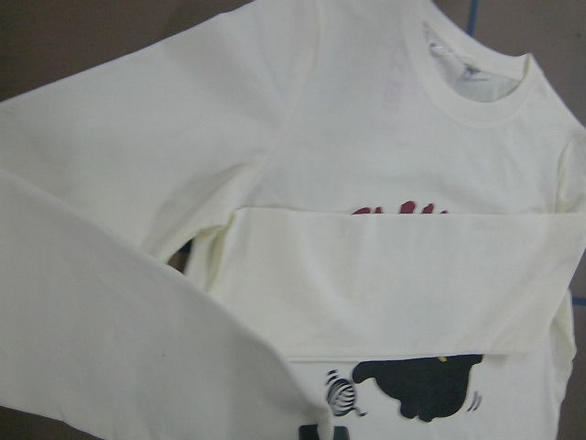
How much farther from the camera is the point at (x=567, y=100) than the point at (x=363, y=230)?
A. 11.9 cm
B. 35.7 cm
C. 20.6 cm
A

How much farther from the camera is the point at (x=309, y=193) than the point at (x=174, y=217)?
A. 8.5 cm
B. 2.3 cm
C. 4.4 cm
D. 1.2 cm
C

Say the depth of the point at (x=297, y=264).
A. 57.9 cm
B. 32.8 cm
B

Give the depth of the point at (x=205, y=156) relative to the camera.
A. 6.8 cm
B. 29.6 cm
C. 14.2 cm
B

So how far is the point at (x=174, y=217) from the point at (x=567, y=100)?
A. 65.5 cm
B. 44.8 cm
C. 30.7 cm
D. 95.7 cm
B

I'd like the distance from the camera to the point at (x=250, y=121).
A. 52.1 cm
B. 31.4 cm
B

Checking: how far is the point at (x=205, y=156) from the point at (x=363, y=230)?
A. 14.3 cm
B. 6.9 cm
A

